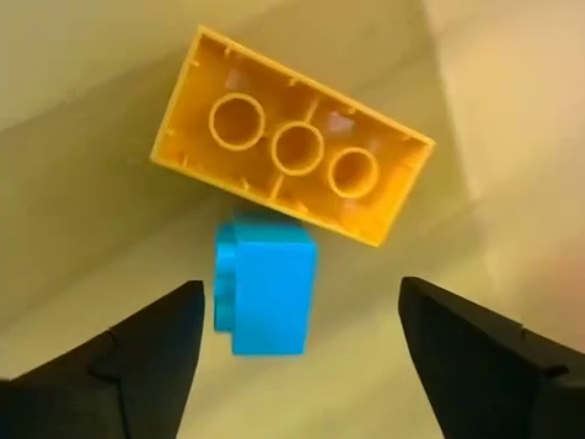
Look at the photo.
Report fingertip-to-blue block near (x=267, y=247) range. Give it in cm. Leave out the unit. -> 2.2
Does the yellow block near (x=264, y=134) lie on the left-hand or right-hand side of the gripper? -> left
Please tell me the depth of the yellow block near (x=264, y=134) as seen from the camera. Give it in cm. Leave out the unit. -> 9.7
My hand camera: how far up or down to the yellow block near (x=264, y=134) from my aim (cm)? Leave out the unit. Positive means down. -> -4.3
